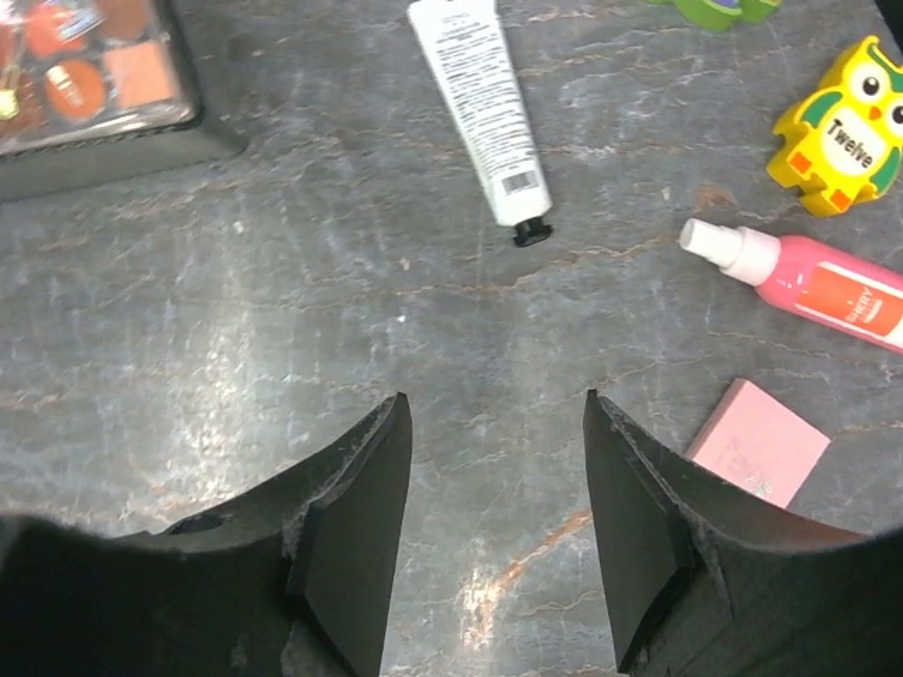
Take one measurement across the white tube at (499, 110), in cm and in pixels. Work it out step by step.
True size ~ 2.9 cm
Endpoints: (459, 128), (523, 101)
Size in the image = sqrt((523 - 459)**2 + (128 - 101)**2) = 69 px
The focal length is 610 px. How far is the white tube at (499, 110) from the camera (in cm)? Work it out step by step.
Depth = focal length * true size / size in the image = 610 * 2.9 / 69 = 25.6 cm
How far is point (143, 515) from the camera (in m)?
0.266
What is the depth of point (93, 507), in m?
0.264
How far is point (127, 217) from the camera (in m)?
0.257
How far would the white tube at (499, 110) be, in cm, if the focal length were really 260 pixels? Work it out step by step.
Depth = focal length * true size / size in the image = 260 * 2.9 / 69 = 10.9 cm
